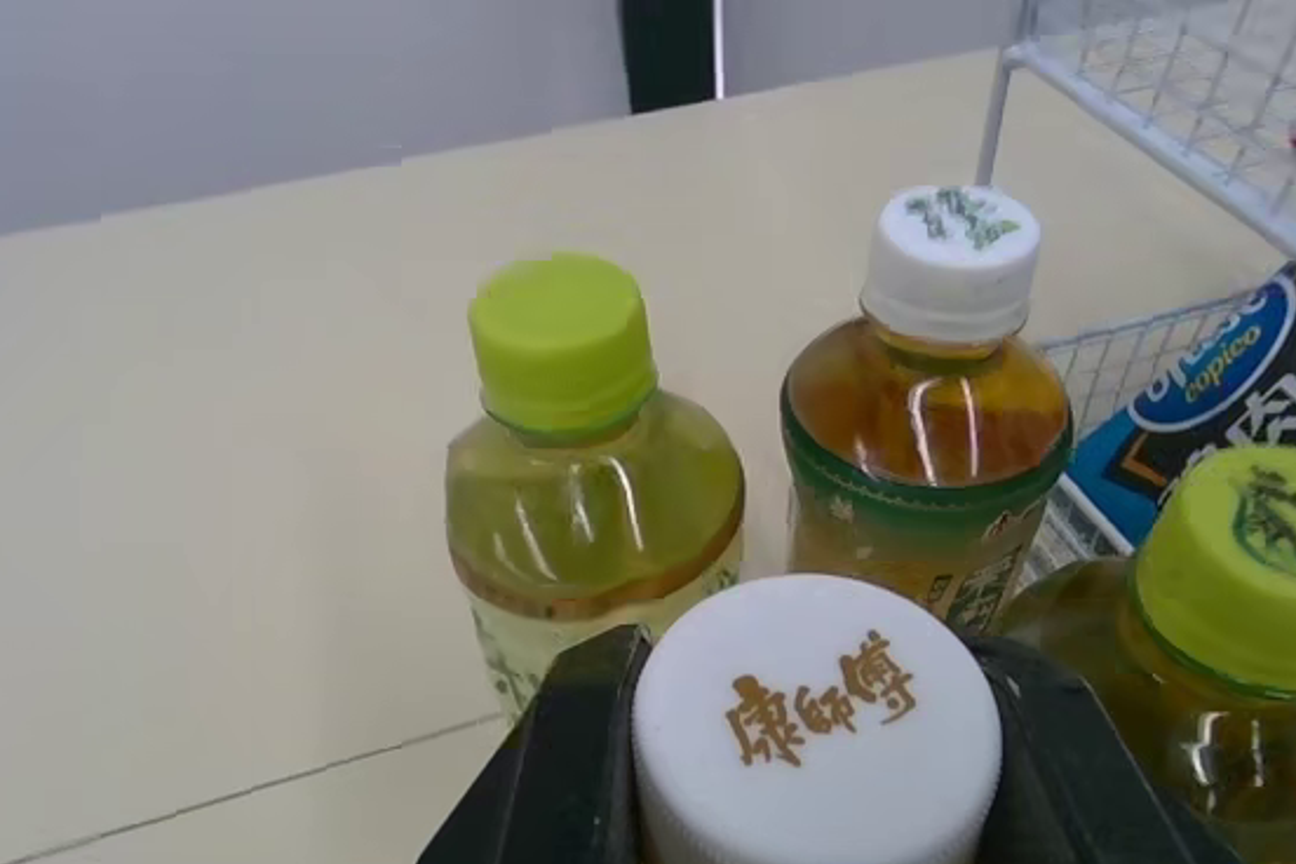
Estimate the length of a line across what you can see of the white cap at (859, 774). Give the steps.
True size ≈ 2.9 cm
Opposite edges: (637, 774), (996, 774)
Size in pixels = 996 − 637 = 359 px
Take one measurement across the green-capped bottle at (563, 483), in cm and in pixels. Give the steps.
True size ≈ 6.2 cm
Opposite edges: (470, 321), (645, 624)
Size in pixels = √((645 − 470)² + (624 − 321)²) = 350 px
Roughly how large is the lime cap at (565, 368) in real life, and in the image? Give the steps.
True size ≈ 3.2 cm
Opposite edges: (546, 258), (577, 431)
Size in pixels = √((577 − 546)² + (431 − 258)²) = 176 px
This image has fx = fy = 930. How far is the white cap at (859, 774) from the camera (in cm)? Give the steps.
Distance = focal length × true size ÷ size in pixels = 930 × 2.9 ÷ 359 = 7.5 cm
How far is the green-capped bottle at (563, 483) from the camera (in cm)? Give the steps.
Distance = focal length × true size ÷ size in pixels = 930 × 6.2 ÷ 350 = 16.5 cm
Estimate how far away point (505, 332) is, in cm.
14.8
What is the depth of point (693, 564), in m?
0.17
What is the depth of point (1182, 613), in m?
0.12
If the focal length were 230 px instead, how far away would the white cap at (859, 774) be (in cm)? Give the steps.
Distance = focal length × true size ÷ size in pixels = 230 × 2.9 ÷ 359 = 1.9 cm
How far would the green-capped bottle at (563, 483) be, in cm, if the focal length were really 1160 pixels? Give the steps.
Distance = focal length × true size ÷ size in pixels = 1160 × 6.2 ÷ 350 = 20.5 cm
